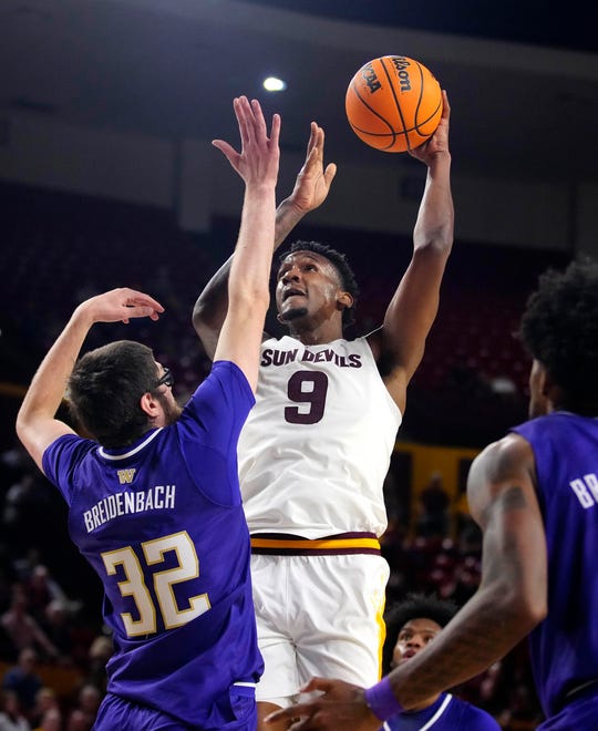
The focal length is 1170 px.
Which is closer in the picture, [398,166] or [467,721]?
[467,721]

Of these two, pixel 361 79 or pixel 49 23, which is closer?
pixel 361 79

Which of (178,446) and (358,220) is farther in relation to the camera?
(358,220)

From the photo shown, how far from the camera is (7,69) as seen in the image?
17812 mm

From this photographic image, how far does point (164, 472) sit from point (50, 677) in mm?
8724

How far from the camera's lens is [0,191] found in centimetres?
1980

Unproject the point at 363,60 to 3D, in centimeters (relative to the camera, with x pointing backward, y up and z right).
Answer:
(-1625, 425, 90)

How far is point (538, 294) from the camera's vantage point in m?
2.92

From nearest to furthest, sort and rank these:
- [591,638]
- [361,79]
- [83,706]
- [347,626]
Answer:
[591,638]
[347,626]
[361,79]
[83,706]

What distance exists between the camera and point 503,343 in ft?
62.7

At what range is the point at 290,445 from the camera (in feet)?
14.5

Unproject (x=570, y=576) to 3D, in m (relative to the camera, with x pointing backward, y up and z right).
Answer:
(-2.66, -0.48, 0.62)

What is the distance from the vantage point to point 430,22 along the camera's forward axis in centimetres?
1602

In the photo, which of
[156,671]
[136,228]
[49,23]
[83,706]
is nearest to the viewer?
[156,671]

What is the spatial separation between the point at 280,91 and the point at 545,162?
18.4 ft

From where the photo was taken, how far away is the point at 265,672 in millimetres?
4113

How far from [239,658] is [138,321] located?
43.5ft

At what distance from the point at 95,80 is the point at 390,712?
16476 mm

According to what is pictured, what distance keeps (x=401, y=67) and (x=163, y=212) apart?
15895mm

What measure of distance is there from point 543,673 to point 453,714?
205 centimetres

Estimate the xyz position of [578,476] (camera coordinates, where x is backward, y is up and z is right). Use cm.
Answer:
(-269, -26, 64)

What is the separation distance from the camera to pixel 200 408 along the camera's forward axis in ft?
11.3

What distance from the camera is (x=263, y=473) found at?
440cm
